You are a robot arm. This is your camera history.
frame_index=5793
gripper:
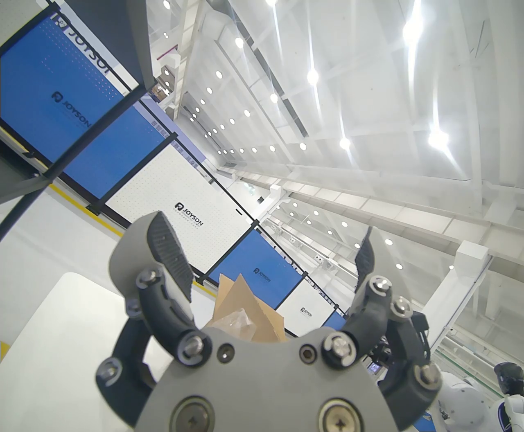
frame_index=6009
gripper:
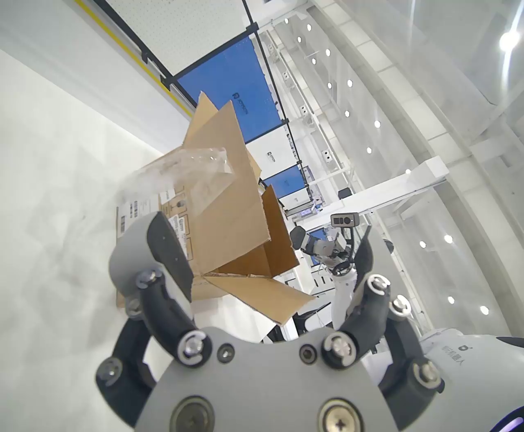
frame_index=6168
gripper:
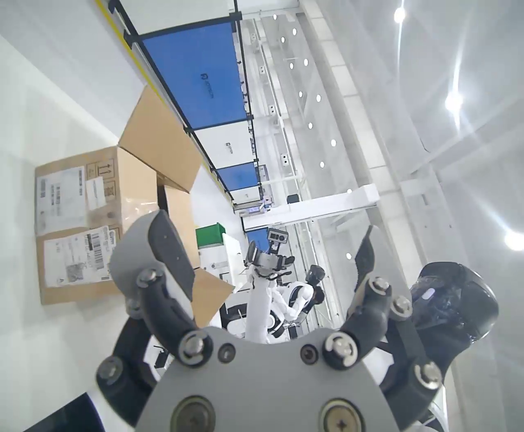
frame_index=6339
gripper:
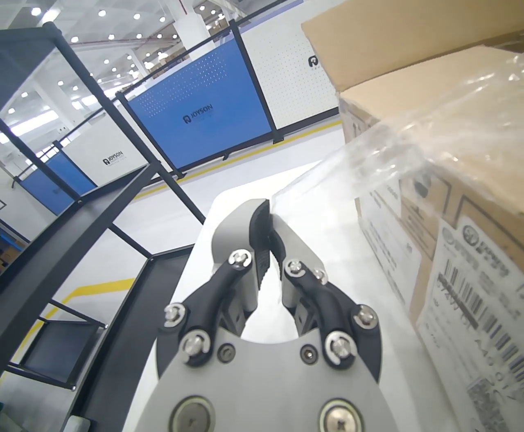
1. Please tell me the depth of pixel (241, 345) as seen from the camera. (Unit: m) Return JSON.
{"estimate_m": 0.06}
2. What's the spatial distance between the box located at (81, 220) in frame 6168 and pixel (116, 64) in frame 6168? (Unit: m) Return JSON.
{"estimate_m": 2.12}
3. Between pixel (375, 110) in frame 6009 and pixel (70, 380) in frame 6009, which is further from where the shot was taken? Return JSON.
{"estimate": "pixel (375, 110) in frame 6009"}
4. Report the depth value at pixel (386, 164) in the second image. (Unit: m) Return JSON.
{"estimate_m": 7.64}
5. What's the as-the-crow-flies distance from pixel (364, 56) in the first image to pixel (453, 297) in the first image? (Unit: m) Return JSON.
{"estimate_m": 8.00}
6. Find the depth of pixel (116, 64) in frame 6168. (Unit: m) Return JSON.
{"estimate_m": 1.59}
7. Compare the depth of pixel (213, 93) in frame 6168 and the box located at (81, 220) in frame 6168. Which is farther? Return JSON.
{"estimate": "pixel (213, 93) in frame 6168"}
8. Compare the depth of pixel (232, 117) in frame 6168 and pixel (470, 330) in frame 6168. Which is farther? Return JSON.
{"estimate": "pixel (232, 117) in frame 6168"}
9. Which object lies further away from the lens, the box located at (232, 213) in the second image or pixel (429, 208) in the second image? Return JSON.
{"estimate": "pixel (429, 208) in the second image"}
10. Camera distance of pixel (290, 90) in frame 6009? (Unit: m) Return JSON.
{"estimate_m": 8.00}
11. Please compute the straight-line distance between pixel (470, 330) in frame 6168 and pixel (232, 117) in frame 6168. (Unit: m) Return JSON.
{"estimate_m": 3.43}
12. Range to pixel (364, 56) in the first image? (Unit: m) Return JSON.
{"estimate_m": 5.63}
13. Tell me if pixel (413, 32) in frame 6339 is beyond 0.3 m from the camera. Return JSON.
{"estimate": false}
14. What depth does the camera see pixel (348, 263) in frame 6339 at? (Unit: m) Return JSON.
{"estimate_m": 0.23}
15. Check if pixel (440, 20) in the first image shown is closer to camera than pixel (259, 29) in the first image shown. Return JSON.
{"estimate": true}
